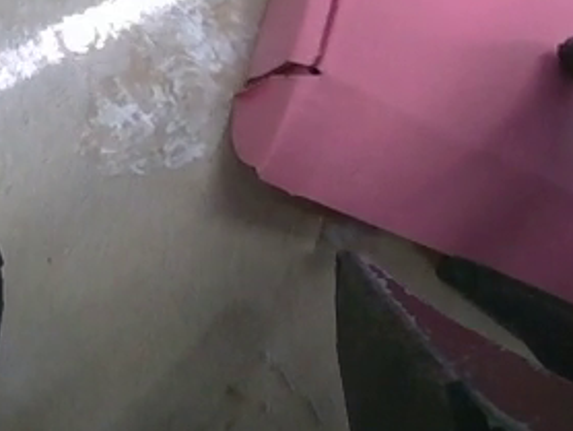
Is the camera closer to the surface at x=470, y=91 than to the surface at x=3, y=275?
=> no
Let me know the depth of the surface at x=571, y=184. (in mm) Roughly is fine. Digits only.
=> 190
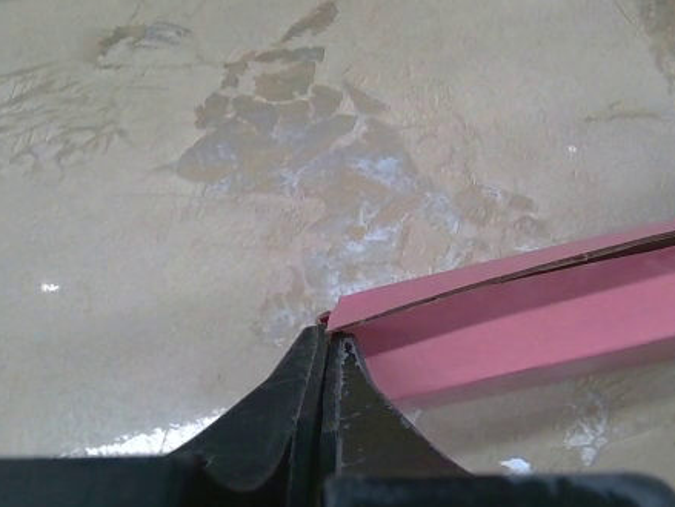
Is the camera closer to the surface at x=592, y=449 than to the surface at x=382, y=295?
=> no
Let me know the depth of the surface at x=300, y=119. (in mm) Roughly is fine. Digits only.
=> 273
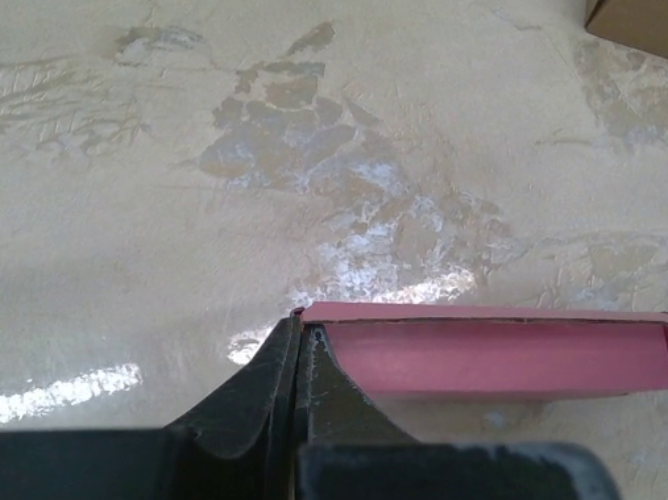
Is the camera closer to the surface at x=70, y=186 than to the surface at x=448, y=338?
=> no
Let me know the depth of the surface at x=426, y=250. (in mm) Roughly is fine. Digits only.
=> 256
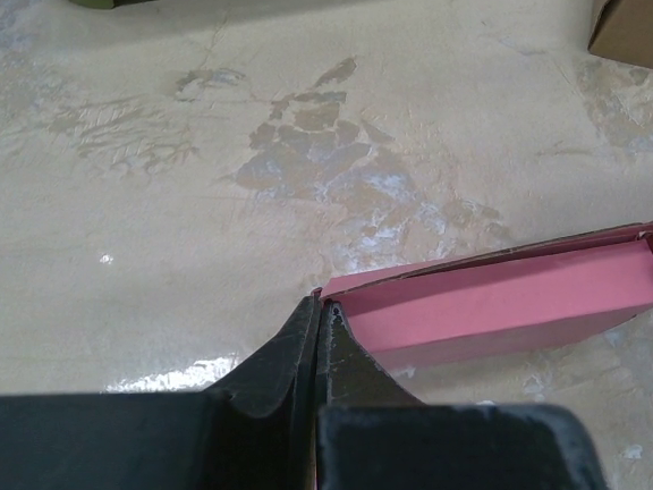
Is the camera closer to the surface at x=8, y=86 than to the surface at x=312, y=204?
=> no
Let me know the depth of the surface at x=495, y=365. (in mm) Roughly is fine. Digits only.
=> 220
